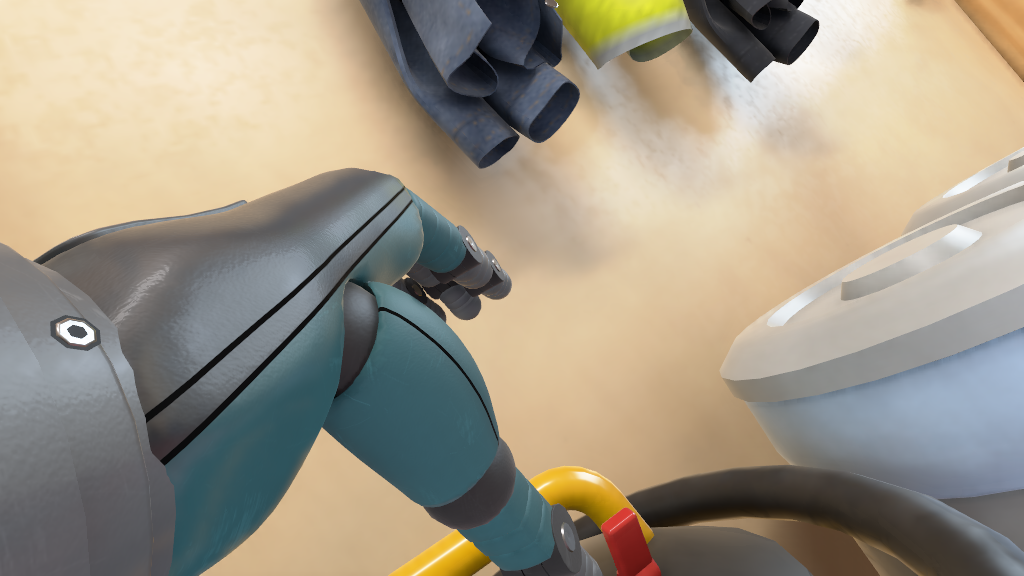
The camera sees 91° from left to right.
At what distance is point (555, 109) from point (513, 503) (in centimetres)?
68.5

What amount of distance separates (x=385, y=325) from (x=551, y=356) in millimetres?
631

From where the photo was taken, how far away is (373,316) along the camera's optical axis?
0.293ft

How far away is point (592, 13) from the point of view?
2.653 feet

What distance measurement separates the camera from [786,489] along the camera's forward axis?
32.7 cm

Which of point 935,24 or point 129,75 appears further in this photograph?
point 935,24

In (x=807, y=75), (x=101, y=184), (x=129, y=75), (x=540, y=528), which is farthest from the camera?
(x=807, y=75)

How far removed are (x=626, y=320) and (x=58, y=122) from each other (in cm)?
77.4

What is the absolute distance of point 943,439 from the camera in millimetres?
332

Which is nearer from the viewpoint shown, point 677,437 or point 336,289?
point 336,289

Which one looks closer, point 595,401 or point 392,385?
point 392,385

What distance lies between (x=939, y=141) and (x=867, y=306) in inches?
52.98

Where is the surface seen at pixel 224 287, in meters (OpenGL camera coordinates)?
(-0.037, 0.000, -0.065)

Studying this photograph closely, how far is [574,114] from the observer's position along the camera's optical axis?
2.955ft

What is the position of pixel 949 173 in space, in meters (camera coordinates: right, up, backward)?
(1.106, 0.289, -1.279)

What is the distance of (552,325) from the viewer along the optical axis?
727 mm

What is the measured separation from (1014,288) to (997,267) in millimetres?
20

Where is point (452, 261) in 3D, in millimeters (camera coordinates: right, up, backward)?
(-20, 9, -169)

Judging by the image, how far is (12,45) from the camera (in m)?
0.615

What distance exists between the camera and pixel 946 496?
1.138 ft

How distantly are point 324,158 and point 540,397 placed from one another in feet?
1.453

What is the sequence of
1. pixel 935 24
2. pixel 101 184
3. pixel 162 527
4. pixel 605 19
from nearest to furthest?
pixel 162 527 → pixel 101 184 → pixel 605 19 → pixel 935 24

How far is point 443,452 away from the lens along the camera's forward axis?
96 mm
